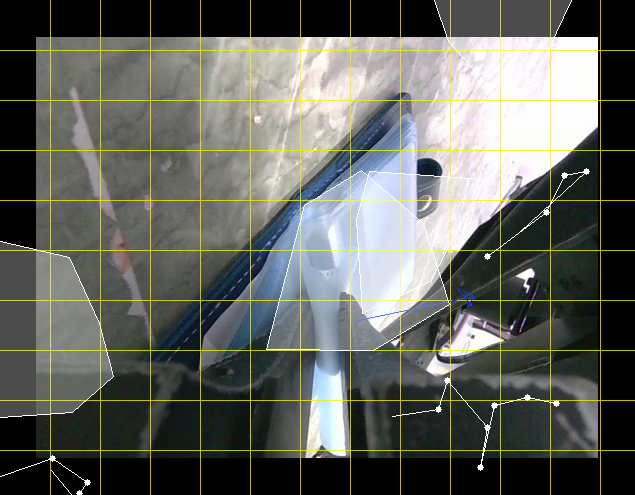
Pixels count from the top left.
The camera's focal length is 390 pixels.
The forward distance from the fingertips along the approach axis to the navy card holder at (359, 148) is 1.7 inches.
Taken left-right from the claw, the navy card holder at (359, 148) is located 0.5 inches right.
